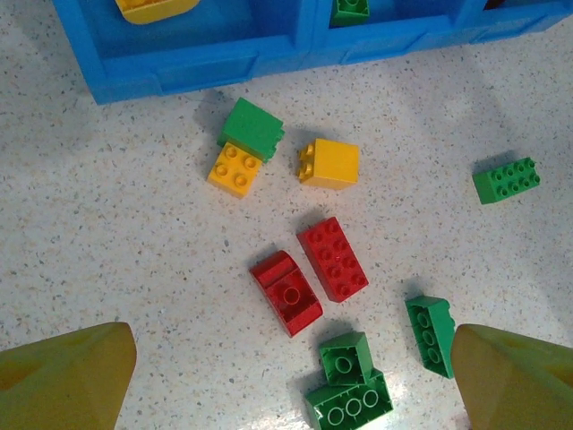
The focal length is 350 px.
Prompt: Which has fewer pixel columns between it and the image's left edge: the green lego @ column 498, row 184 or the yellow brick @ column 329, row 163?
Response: The yellow brick.

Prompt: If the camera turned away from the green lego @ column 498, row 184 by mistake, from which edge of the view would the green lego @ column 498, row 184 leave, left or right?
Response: Right.

